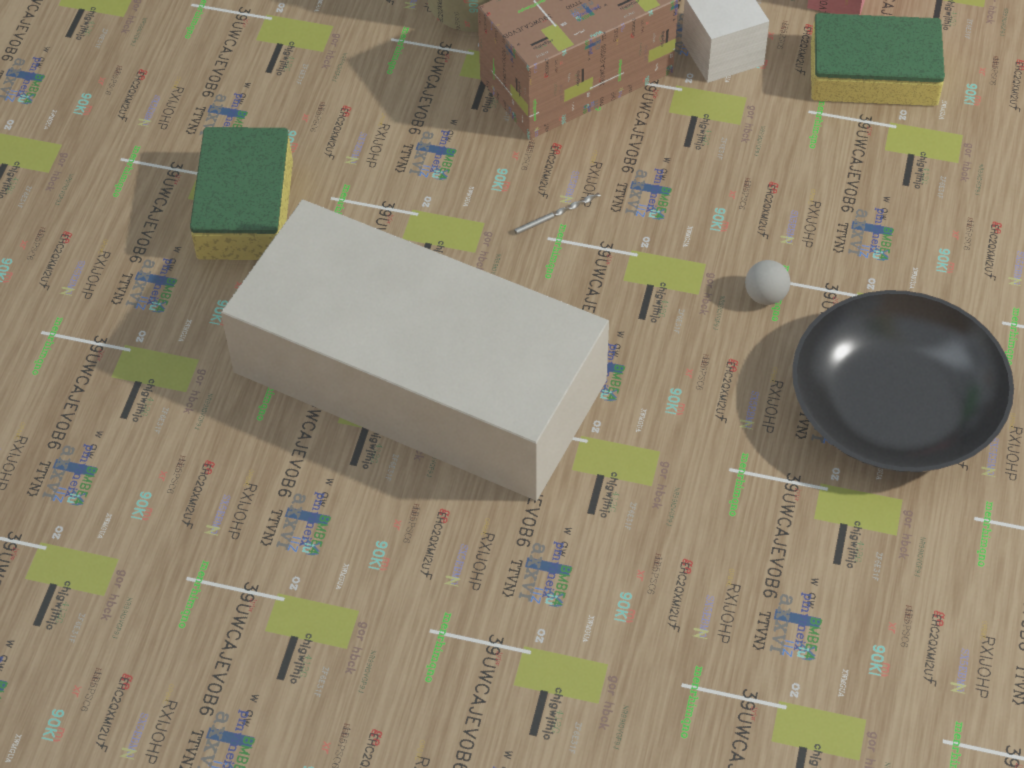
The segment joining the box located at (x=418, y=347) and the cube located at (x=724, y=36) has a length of one foot.
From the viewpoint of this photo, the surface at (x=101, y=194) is five feet away.
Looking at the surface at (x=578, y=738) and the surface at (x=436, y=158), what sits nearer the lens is the surface at (x=578, y=738).
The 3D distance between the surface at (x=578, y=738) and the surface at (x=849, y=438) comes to one foot.
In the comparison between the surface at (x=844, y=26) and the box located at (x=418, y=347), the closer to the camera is the box located at (x=418, y=347).
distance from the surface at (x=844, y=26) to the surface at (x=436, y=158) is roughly one foot
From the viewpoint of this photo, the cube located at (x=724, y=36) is five feet away.
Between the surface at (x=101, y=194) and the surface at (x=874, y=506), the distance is two feet.
